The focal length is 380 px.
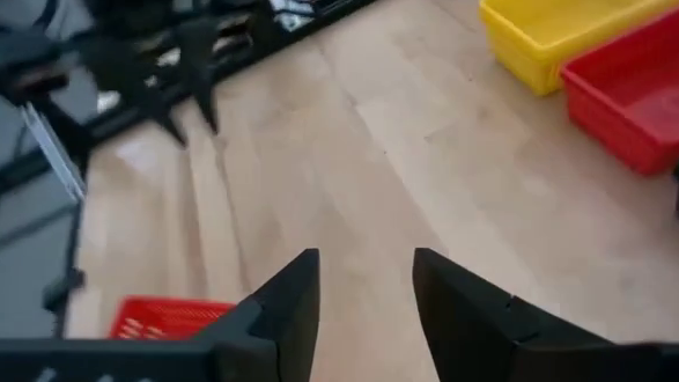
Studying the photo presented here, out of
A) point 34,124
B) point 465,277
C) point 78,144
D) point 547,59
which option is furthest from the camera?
point 78,144

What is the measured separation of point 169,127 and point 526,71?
0.345 m

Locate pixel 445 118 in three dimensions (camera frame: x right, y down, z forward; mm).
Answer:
(118, -80, 422)

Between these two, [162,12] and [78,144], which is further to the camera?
[78,144]

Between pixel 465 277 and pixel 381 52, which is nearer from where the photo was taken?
pixel 465 277

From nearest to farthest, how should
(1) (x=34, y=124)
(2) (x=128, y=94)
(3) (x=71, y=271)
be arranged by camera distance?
1. (2) (x=128, y=94)
2. (3) (x=71, y=271)
3. (1) (x=34, y=124)

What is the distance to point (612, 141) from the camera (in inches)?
12.82

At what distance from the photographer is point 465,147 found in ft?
1.287

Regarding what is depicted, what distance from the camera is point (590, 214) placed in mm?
315

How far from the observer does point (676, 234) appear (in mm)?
287

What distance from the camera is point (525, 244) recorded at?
12.48 inches

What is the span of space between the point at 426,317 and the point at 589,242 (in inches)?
10.75

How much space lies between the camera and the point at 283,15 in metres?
0.608

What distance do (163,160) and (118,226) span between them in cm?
11.2

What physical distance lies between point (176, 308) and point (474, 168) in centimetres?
31.0

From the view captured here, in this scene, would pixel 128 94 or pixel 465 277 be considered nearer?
pixel 465 277

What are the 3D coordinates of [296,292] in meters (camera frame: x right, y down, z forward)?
(-0.009, 0.021, 0.076)

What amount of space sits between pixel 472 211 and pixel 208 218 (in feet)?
0.973

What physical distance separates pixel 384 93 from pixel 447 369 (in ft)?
1.401

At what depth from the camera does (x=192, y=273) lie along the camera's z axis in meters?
0.406

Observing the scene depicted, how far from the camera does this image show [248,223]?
422mm

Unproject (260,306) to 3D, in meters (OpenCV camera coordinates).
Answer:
(-0.015, 0.021, 0.069)

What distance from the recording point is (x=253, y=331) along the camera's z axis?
60mm
